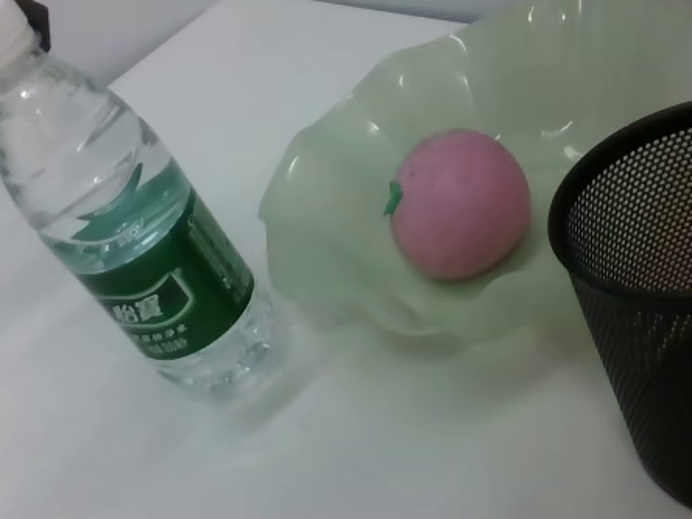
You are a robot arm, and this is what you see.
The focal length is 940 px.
The distance from the camera to the point at (468, 184) is 397 mm.
Of the two, the point at (19, 303) and the point at (261, 391), the farther is the point at (19, 303).
The real-world distance between the point at (507, 510) and the point at (535, 469) is approximately 19 mm.
The estimated distance from the point at (261, 391) to the point at (83, 226) is 120 mm.
From where the picture was taken, the point at (83, 226) is about 363 mm away.
From the point at (19, 303) to the point at (468, 184) it is 330 mm.
The distance from the camera to the point at (81, 256) is 372 mm.
